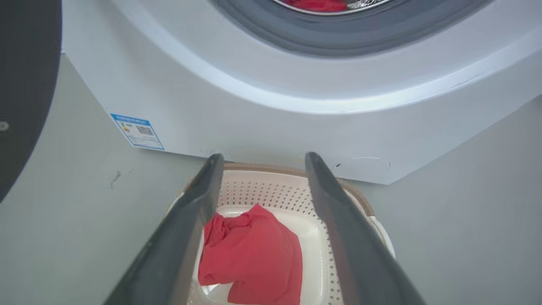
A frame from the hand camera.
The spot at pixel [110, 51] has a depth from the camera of 25.4 cm.
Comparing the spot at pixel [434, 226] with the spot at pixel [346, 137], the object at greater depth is the spot at pixel [434, 226].
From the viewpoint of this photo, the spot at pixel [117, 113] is 36.6 cm away.
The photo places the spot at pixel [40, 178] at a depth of 43.3 cm.
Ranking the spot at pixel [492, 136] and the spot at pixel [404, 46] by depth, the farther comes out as the spot at pixel [492, 136].
